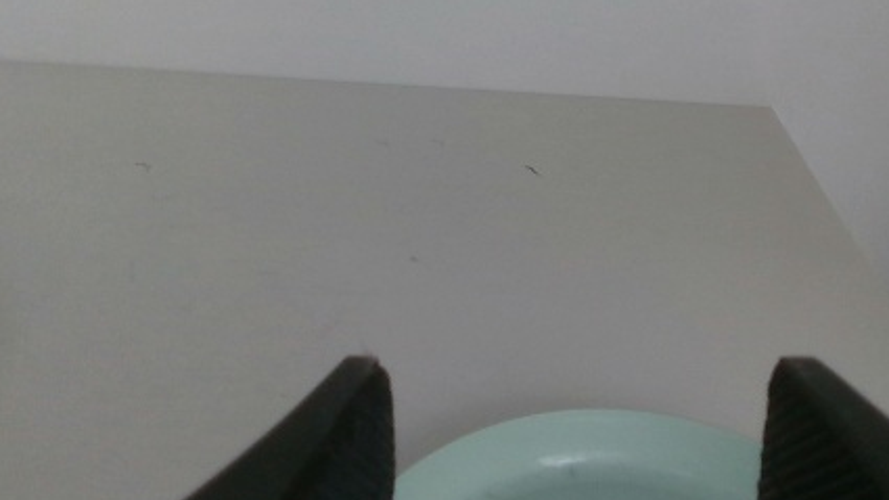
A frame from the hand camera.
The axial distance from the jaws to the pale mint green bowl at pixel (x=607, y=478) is 17 cm.
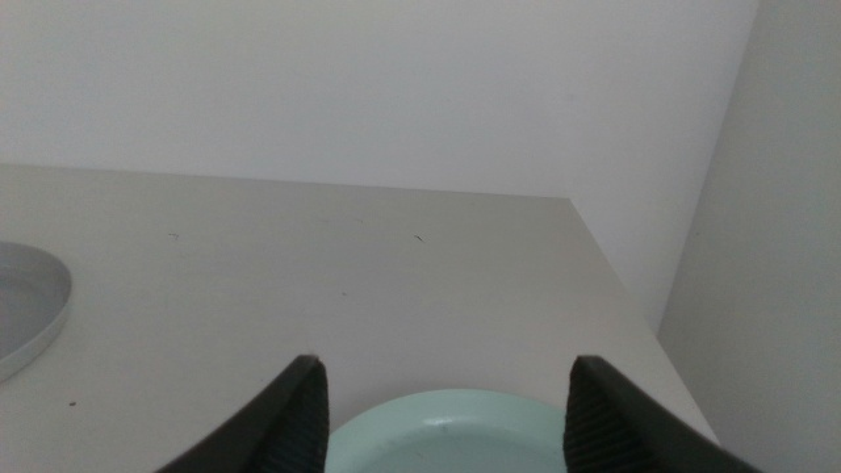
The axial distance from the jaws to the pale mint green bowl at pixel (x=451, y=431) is 17 cm.
